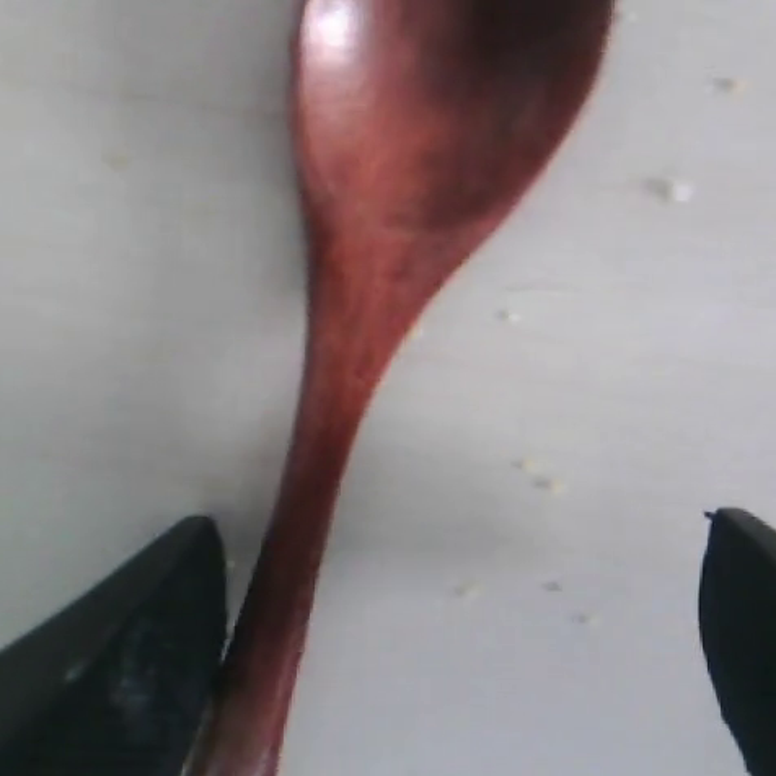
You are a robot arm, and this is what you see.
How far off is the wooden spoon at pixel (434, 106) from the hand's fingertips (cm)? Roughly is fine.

7

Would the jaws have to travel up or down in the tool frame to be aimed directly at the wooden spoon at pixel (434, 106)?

up

